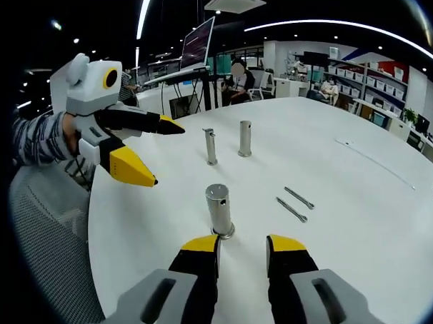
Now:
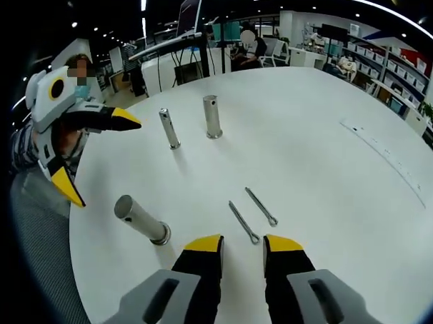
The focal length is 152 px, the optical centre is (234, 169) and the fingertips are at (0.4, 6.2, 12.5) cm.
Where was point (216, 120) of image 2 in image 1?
[248, 141]
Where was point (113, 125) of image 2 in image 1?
[158, 129]
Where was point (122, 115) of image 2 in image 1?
[170, 120]
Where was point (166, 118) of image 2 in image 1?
[211, 137]
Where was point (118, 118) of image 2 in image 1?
[165, 123]
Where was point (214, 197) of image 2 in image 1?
[262, 196]
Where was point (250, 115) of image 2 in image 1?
[266, 139]
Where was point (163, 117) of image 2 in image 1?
[209, 135]
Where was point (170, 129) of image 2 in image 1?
[212, 147]
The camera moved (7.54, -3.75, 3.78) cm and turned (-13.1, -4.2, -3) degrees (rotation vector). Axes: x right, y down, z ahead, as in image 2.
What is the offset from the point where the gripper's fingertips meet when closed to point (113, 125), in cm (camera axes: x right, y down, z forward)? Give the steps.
Same point in image 1: (158, 129)
Lens distortion: too large to triangulate
Estimated depth ≈ 14.7 cm
Right of the camera ≈ -16.2 cm
Down from the camera ≈ -5.8 cm
Offset = (right, down, depth) - fingertips = (-16.2, -5.8, 14.7) - (0.4, 6.2, 12.5) = (-16.6, -12.0, 2.2) cm
Between the fingers? no
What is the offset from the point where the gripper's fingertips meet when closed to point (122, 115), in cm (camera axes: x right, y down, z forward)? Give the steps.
Same point in image 1: (170, 120)
Lens distortion: too large to triangulate
Estimated depth ≈ 14.8 cm
Right of the camera ≈ -14.6 cm
Down from the camera ≈ -7.1 cm
Offset = (right, down, depth) - fingertips = (-14.6, -7.1, 14.8) - (0.4, 6.2, 12.5) = (-15.0, -13.3, 2.3) cm
Between the fingers? no
